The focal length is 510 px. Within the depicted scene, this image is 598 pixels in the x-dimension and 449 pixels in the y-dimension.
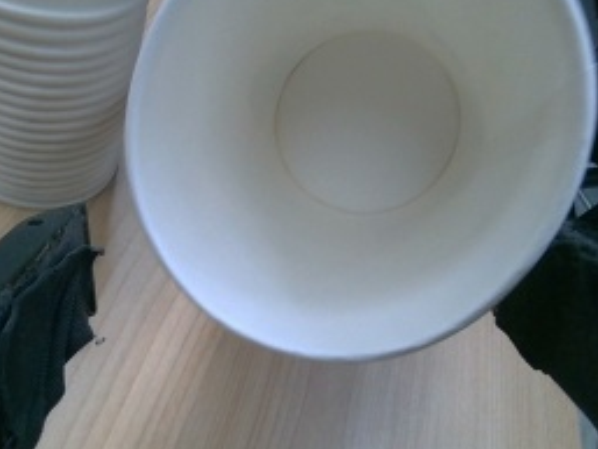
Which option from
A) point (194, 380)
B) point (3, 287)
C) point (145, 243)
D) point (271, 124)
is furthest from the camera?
point (145, 243)

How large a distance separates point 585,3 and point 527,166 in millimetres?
76

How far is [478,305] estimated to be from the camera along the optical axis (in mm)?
84

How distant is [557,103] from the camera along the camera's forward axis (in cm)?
8.4

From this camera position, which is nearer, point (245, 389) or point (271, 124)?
point (271, 124)

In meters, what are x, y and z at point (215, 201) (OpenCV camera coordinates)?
(-0.018, -0.005, 0.105)

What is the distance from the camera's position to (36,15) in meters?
0.14

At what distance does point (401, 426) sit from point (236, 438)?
0.240 feet

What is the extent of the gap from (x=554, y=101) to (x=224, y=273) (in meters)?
0.06

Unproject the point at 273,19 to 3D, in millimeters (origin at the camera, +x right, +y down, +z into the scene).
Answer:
(-5, -42, 104)

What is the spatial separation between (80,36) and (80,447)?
0.14 meters

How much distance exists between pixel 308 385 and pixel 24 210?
0.14 meters

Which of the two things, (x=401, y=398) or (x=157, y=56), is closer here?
(x=157, y=56)

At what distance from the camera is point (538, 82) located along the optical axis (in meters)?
0.09

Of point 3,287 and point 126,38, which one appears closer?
point 3,287

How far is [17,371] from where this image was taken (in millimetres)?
67

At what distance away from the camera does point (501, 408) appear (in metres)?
0.24

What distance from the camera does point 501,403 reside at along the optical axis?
24.6 centimetres

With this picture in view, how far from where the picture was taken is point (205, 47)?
0.10 meters

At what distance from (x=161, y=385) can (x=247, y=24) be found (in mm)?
139

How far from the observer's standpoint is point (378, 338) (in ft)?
0.29

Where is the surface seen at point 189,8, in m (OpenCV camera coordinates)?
(-0.019, -0.038, 0.086)

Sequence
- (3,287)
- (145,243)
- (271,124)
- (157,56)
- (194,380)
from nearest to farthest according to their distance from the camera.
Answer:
(3,287) < (157,56) < (271,124) < (194,380) < (145,243)
